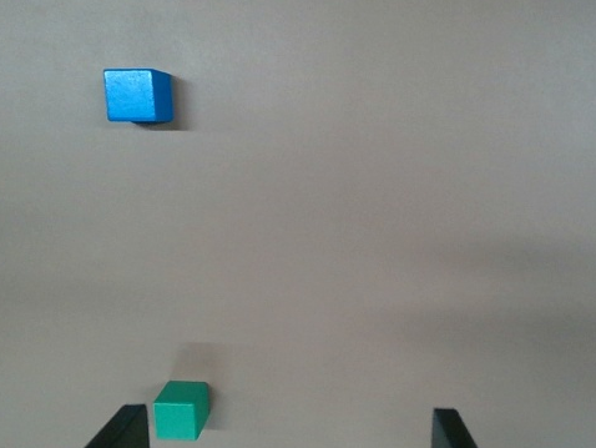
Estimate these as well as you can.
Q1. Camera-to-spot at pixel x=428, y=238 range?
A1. Approx. 532 mm.

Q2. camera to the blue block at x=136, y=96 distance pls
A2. Approx. 488 mm.

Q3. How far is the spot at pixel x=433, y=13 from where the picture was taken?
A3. Approx. 490 mm.

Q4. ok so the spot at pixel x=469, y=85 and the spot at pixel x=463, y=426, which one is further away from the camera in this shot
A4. The spot at pixel x=469, y=85.

